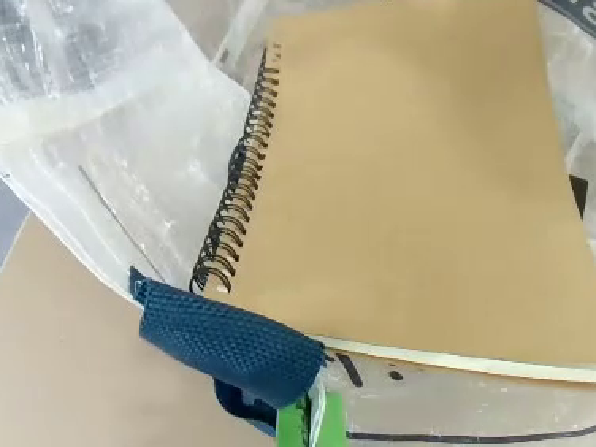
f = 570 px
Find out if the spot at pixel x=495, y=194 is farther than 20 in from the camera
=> No
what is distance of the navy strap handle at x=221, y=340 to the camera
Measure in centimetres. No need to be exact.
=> 12 cm
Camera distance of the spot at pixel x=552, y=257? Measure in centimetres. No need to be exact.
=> 19 cm
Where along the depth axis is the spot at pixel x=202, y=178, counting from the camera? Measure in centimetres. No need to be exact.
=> 21 cm
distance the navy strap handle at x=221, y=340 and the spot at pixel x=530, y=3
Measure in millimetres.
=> 214 mm
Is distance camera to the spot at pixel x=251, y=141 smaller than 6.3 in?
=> No
